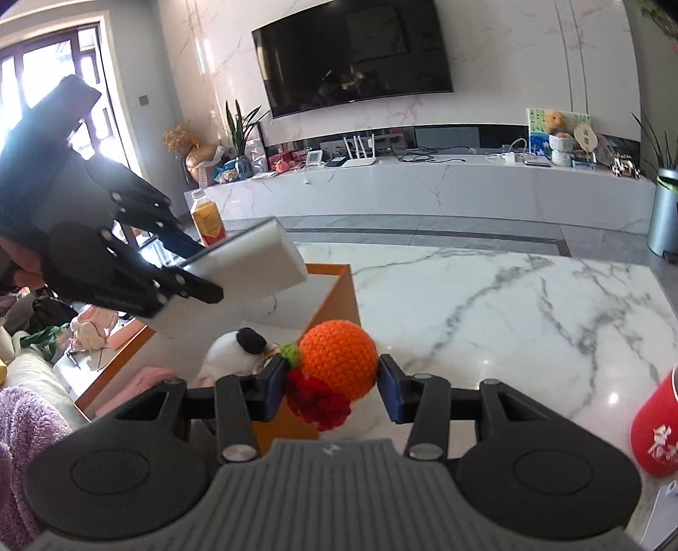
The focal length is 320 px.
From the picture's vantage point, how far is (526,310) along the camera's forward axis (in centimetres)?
40.4

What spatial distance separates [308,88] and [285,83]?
0.17 m

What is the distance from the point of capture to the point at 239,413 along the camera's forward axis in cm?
7.4

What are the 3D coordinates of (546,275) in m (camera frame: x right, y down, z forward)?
(0.361, -0.018, 0.456)

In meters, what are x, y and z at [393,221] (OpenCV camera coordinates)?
(0.342, -0.373, 1.784)

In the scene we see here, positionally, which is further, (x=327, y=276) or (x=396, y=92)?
(x=396, y=92)

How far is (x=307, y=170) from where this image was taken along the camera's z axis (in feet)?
6.52

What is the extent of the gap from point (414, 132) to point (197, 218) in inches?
62.05

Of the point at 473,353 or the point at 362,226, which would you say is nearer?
the point at 473,353

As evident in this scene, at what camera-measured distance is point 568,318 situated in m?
0.36

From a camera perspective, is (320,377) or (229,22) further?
(229,22)

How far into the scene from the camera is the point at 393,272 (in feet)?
1.84

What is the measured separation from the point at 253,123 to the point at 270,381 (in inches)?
96.06

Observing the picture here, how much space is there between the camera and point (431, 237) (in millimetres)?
1542

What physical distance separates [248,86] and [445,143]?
57.60 inches

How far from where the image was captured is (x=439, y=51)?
1.29 meters

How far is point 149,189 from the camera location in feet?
0.69

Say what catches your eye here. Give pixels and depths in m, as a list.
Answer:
- orange crocheted ball (340, 360): 0.123 m
- white plush (237, 351): 0.335 m
- storage box (334, 293): 0.337 m
- juice bottle (207, 218): 0.711 m
